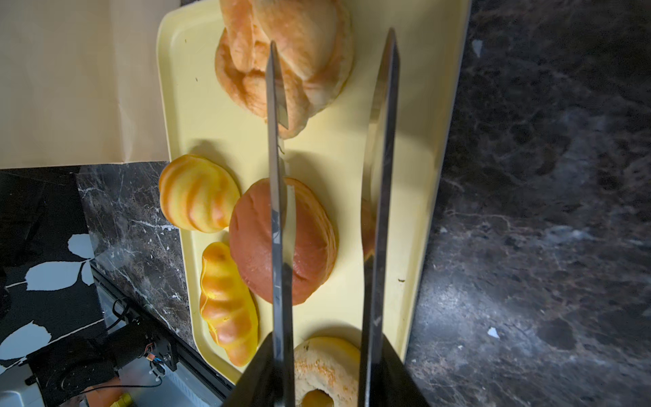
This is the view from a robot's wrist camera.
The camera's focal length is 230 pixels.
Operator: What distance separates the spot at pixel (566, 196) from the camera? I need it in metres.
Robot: Roughly 0.113 metres
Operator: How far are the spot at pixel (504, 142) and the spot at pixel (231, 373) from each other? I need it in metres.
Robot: Roughly 0.367 metres
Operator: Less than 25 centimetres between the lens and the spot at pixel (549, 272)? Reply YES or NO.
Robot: YES
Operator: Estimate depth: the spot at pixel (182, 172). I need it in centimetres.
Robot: Roughly 20.7 centimetres
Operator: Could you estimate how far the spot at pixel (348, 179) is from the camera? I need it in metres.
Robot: Roughly 0.166 metres
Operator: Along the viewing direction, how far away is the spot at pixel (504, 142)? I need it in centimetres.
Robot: Roughly 12.1 centimetres
